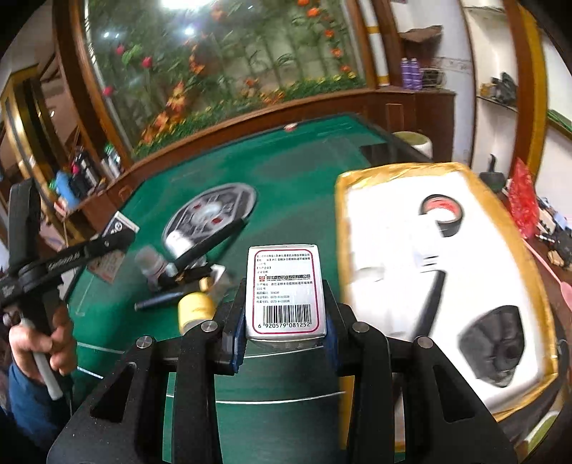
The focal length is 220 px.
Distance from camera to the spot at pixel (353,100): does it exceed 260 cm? no
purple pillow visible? no
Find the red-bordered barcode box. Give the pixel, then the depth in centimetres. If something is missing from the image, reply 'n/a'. (285,291), 9.7 cm
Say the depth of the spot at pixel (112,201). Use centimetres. approx. 124.9 cm
